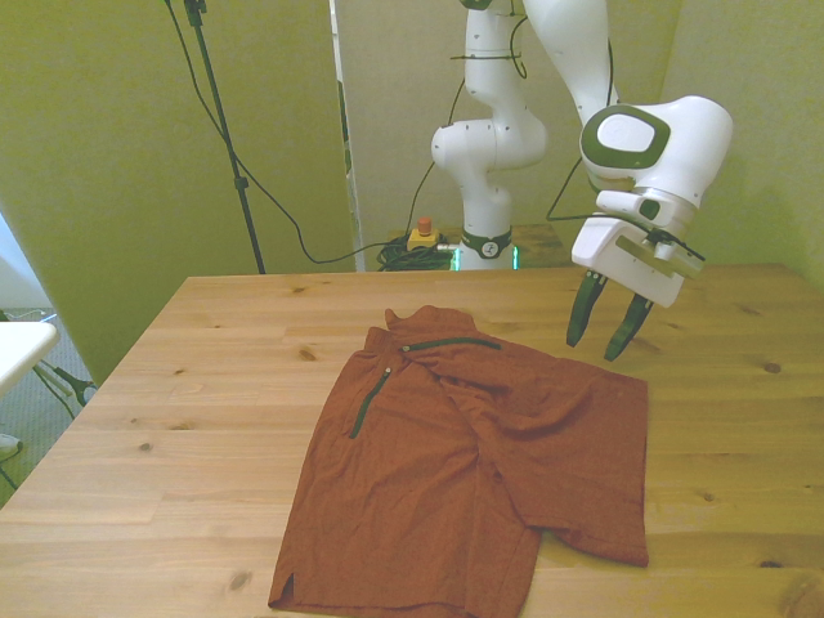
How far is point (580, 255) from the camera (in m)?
0.63
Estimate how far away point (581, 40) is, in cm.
72.6
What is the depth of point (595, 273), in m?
0.64
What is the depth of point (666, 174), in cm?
63.2
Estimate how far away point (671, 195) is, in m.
0.62
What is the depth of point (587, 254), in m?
0.62
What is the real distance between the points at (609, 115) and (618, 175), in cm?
8.0
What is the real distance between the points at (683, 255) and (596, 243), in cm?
16.9
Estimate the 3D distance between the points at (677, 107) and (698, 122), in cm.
3.5
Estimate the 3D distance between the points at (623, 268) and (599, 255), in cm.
5.2
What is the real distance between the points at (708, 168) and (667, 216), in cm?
7.8
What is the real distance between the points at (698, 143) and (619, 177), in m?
0.10
